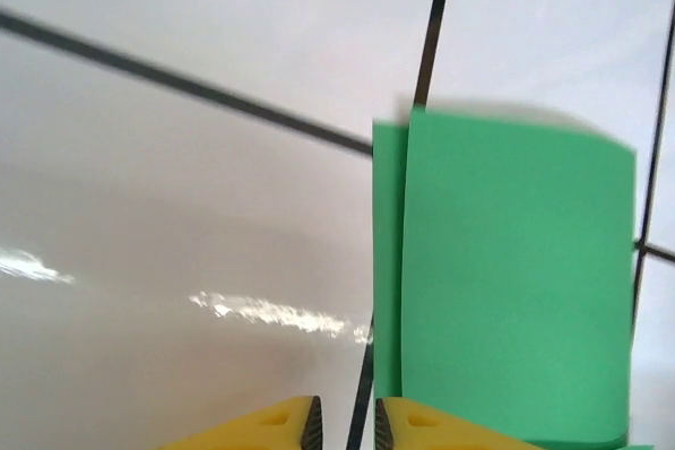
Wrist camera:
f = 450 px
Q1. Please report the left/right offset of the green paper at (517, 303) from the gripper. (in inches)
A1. My estimate is 2.0 inches right.

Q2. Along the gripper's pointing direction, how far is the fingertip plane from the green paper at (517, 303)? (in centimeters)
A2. Roughly 4.5 centimeters.

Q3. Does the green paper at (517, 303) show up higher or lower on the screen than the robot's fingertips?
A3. In the camera image, the green paper at (517, 303) appears higher than the robot's fingertips.

